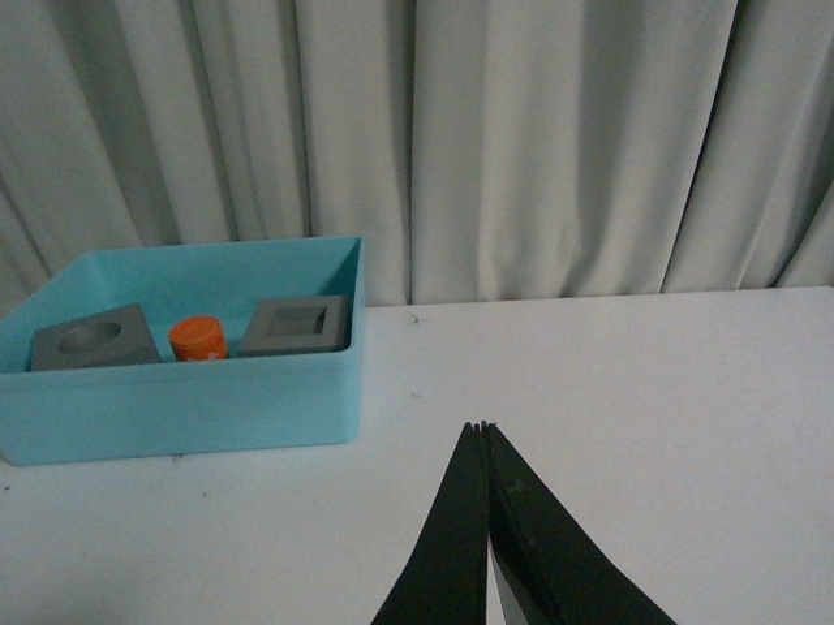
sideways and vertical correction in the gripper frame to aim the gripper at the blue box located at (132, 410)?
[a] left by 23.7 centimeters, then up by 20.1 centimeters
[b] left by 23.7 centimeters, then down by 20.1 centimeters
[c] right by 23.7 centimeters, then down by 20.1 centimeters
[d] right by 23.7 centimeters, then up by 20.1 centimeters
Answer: b
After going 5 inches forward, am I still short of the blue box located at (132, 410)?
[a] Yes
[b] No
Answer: a
